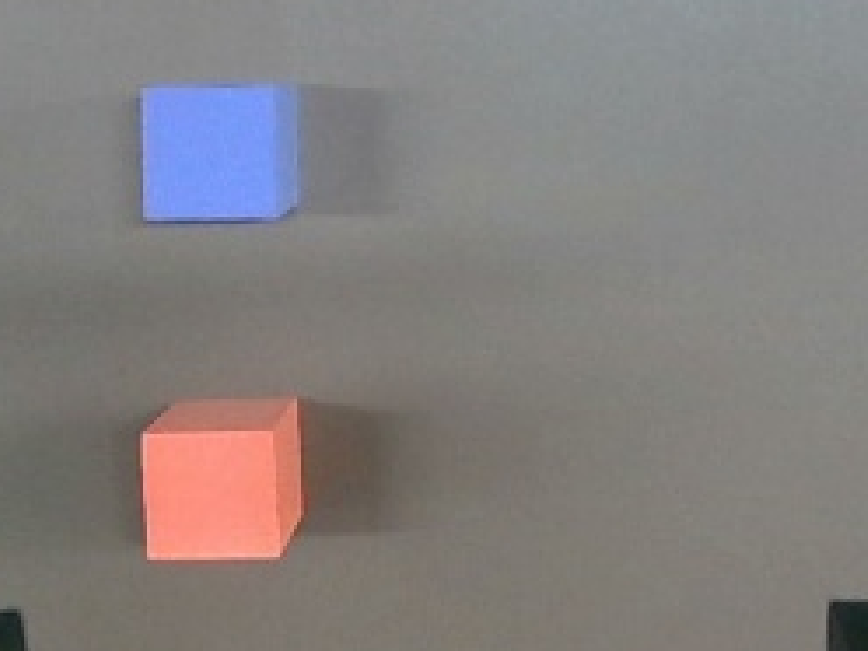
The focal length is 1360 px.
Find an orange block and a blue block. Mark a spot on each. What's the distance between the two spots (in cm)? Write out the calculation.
Orange block: at (218, 460), depth ≈ 61.8 cm
Blue block: at (218, 145), depth ≈ 60.5 cm
Difference in the image plane ≈ 14.4 cm
Depth difference = 61.8 − 60.5 = 1.3 cm
Distance = √(difference in the image plane² + depth difference²) = √(14.4² + 1.3²) = 14.5 cm
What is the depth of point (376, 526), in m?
0.683
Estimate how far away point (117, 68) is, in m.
0.668
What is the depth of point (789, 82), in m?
0.659
